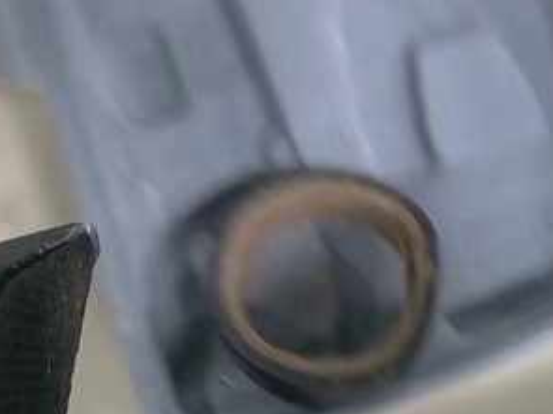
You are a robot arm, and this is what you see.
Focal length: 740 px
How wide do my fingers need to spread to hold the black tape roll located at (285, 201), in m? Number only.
0.038
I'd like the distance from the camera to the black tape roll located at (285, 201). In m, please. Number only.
0.136
